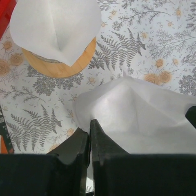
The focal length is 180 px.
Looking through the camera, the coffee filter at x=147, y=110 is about 5.9 inches away.
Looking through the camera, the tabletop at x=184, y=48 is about 18.5 inches away.
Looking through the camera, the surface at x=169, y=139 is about 6.0 inches away.
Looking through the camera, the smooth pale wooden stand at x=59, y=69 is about 10.9 inches away.
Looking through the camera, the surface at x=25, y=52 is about 10.6 inches away.
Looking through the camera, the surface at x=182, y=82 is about 18.4 inches away.
